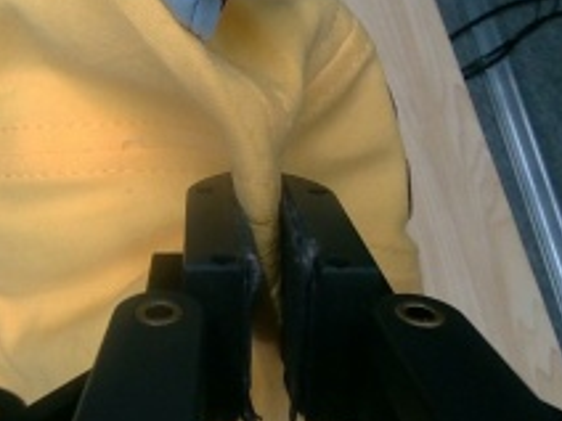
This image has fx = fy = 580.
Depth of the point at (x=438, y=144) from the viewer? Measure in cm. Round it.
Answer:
roughly 51 cm
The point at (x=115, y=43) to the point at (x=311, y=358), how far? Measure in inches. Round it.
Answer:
roughly 3 in
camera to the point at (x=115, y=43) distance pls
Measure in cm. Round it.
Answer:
roughly 11 cm
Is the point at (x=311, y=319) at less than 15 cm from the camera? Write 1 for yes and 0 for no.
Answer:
1
